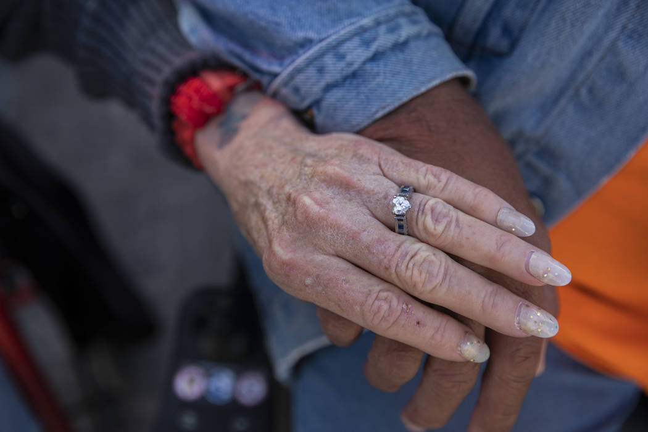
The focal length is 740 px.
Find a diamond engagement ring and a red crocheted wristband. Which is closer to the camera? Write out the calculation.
Diamond engagement ring: at (402, 208), depth ~ 31.9 cm
Red crocheted wristband: at (200, 105), depth ~ 40.0 cm
Depths: 31.9 < 40.0
Closer to the camera: diamond engagement ring
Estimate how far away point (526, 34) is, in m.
0.362
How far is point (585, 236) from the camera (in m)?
0.392
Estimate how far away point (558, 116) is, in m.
0.375
